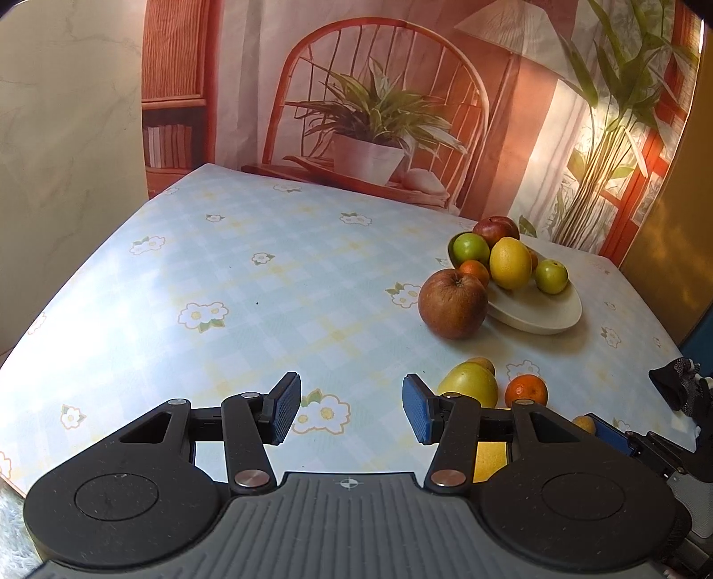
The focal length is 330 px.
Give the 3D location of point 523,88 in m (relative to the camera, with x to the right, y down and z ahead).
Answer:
(0.328, -0.395, 0.464)

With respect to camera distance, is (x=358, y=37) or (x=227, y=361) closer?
(x=227, y=361)

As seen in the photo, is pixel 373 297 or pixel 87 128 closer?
pixel 373 297

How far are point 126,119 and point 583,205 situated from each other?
1.16 meters

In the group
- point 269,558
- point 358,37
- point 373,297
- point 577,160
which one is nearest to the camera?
point 269,558

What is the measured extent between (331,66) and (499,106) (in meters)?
0.32

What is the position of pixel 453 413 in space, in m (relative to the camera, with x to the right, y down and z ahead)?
(0.030, 0.032, 0.088)

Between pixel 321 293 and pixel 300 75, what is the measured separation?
45.0 centimetres

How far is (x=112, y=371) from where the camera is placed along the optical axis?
0.703 ft

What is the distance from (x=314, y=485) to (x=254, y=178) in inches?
21.48

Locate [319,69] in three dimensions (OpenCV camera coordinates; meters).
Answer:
(-0.052, -0.419, 0.497)

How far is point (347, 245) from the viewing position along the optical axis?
1.316 ft

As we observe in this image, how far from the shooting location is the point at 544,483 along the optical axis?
0.168ft

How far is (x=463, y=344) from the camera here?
30.5cm

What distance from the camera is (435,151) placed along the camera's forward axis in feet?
1.89

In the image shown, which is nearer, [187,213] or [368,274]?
[368,274]

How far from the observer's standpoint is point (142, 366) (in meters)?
0.23

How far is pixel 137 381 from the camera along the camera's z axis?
0.21 meters

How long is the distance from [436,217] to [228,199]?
1.065ft

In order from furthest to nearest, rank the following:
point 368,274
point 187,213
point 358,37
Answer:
point 358,37 → point 187,213 → point 368,274

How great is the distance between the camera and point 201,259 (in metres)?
0.34

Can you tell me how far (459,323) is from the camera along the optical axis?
0.28 m

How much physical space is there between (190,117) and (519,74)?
2.152 ft
